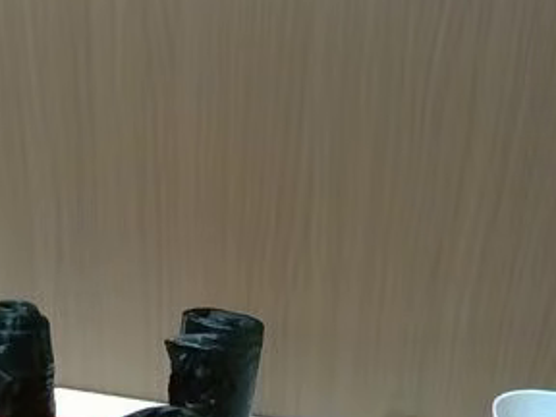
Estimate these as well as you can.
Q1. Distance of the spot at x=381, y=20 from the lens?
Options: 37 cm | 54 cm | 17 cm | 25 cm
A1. 54 cm

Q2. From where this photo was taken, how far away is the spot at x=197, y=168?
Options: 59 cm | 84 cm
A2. 59 cm

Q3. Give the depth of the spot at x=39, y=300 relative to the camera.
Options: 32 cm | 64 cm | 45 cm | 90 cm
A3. 64 cm

